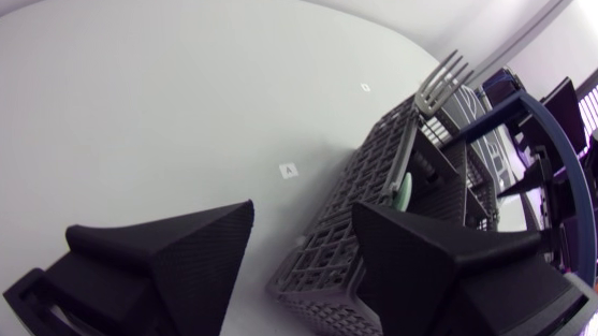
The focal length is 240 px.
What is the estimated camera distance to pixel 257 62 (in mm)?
291

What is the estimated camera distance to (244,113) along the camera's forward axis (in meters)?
0.249

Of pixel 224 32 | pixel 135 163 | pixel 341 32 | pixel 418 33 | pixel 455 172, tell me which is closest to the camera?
pixel 135 163

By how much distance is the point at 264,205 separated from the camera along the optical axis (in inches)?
8.53

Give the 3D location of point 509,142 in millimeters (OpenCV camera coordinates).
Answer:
(1177, -115, 981)

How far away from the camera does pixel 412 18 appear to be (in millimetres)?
655

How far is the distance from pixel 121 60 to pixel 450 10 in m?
1.021

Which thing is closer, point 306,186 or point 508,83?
point 306,186

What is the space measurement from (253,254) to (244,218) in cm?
11.1

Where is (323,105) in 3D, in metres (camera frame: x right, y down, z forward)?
(0.033, -0.082, 0.313)

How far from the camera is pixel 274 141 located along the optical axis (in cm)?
25.2

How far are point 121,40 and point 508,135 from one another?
1682 mm

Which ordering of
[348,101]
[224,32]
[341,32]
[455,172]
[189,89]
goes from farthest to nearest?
1. [341,32]
2. [348,101]
3. [224,32]
4. [189,89]
5. [455,172]

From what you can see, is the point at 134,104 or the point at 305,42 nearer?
the point at 134,104

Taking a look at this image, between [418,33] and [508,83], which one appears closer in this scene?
[418,33]

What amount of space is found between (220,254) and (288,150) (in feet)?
0.614

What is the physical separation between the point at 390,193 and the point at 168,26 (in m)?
0.323

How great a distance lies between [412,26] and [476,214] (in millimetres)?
777

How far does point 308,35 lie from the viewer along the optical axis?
15.03 inches

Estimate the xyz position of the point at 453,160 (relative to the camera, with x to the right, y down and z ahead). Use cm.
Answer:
(15.8, -0.5, 21.3)

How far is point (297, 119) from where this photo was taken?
0.920 ft

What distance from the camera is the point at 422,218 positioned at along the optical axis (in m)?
0.072

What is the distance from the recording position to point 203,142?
0.213 meters
